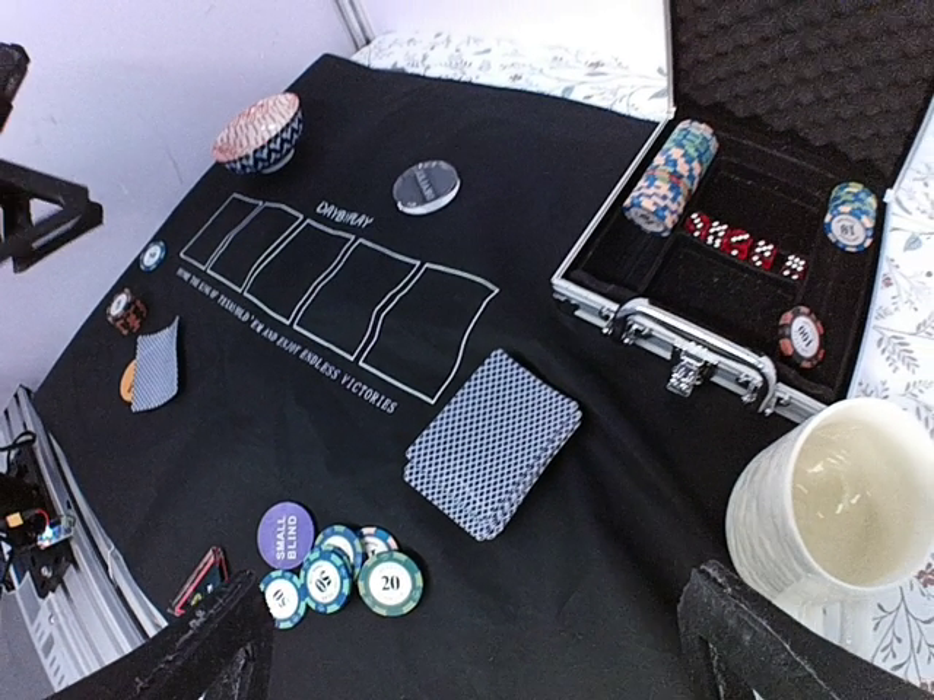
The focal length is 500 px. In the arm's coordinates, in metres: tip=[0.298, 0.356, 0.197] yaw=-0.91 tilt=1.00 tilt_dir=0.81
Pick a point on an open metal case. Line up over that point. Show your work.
Open metal case: at (730, 248)
Going straight down, the gripper lands at: (553, 608)
Offset right in the picture ≈ 0.151 m
Offset up in the picture ≈ 0.214 m
Picture right, in the arm's axes = (cos(yaw), sin(yaw)) = (cos(-0.91), sin(-0.91)) = (0.614, -0.790)
Picture up, in the arm's axes = (-sin(yaw), cos(yaw)) = (0.790, 0.614)
Move = offset right × picture right + offset up × picture up = 0.151 × (0.614, -0.790) + 0.214 × (0.790, 0.614) = (0.262, 0.012) m
Target = tip + move = (0.298, 0.356) + (0.262, 0.012) = (0.560, 0.368) m
Distance to move = √(0.262² + 0.012²) = 0.262 m
Lined up already (within 0.02 m)? 0.262 ≥ 0.02, so no
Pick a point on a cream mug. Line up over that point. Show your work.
Cream mug: at (847, 503)
Going straight down, the gripper lands at: (553, 608)
Offset right in the picture ≈ 0.180 m
Offset up in the picture ≈ 0.028 m
Picture right, in the arm's axes = (cos(yaw), sin(yaw)) = (cos(-0.91), sin(-0.91)) = (0.614, -0.790)
Picture up, in the arm's axes = (-sin(yaw), cos(yaw)) = (0.790, 0.614)
Move = offset right × picture right + offset up × picture up = 0.180 × (0.614, -0.790) + 0.028 × (0.790, 0.614) = (0.133, -0.125) m
Target = tip + move = (0.298, 0.356) + (0.133, -0.125) = (0.431, 0.231) m
Distance to move = √(0.133² + (-0.125)²) = 0.183 m
Lined up already (within 0.02 m)? 0.183 ≥ 0.02, so no
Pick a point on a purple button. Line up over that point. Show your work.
Purple button: at (285, 533)
Going straight down, the gripper lands at: (553, 608)
Offset right in the picture ≈ -0.173 m
Offset up in the picture ≈ 0.050 m
Picture right, in the arm's axes = (cos(yaw), sin(yaw)) = (cos(-0.91), sin(-0.91)) = (0.614, -0.790)
Picture up, in the arm's axes = (-sin(yaw), cos(yaw)) = (0.790, 0.614)
Move = offset right × picture right + offset up × picture up = -0.173 × (0.614, -0.790) + 0.050 × (0.790, 0.614) = (-0.067, 0.167) m
Target = tip + move = (0.298, 0.356) + (-0.067, 0.167) = (0.231, 0.523) m
Distance to move = √((-0.067)² + 0.167²) = 0.180 m
Lined up already (within 0.02 m)? 0.180 ≥ 0.02, so no
